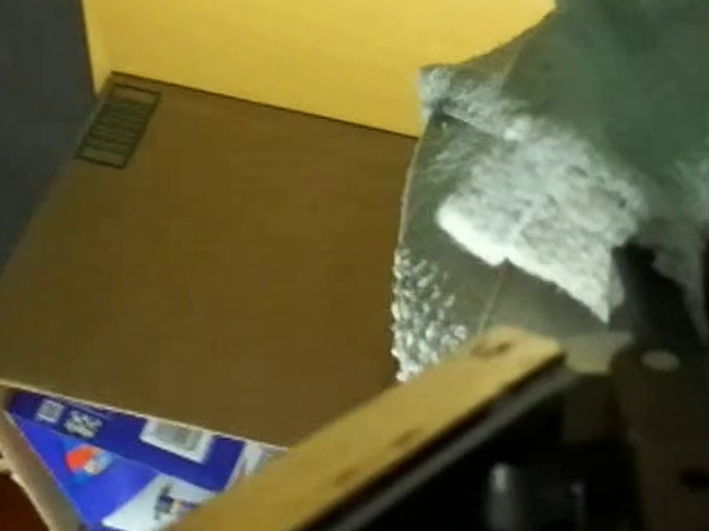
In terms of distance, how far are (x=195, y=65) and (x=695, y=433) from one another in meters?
0.76

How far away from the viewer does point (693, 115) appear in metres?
0.16

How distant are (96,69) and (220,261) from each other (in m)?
0.20

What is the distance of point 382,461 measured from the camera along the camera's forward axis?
10.6 centimetres

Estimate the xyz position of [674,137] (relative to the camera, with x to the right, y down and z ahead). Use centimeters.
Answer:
(5.0, -2.0, 16.4)

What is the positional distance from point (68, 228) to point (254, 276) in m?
0.14

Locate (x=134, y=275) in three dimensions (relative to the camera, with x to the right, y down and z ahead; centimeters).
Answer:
(-14.8, 0.6, 76.4)

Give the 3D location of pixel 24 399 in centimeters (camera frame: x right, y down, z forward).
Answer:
(-22.2, 9.1, 77.9)

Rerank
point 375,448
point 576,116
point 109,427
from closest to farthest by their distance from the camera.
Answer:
point 375,448, point 576,116, point 109,427

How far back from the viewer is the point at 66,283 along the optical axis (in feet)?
2.49

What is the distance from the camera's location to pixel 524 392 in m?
0.12

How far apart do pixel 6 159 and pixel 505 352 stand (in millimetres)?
2525

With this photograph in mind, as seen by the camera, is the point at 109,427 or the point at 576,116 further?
the point at 109,427

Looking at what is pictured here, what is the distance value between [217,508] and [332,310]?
64.8 centimetres

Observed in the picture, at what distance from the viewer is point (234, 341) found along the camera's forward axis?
2.419 ft

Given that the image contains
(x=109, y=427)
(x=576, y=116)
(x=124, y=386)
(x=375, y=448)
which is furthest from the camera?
(x=109, y=427)

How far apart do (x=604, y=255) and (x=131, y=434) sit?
2.251 ft

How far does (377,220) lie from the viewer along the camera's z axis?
0.79 m

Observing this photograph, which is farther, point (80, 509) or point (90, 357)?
point (80, 509)

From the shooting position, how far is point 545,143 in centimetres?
17.4

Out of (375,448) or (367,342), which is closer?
(375,448)

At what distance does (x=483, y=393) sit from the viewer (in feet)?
0.38

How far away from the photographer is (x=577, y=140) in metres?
0.17
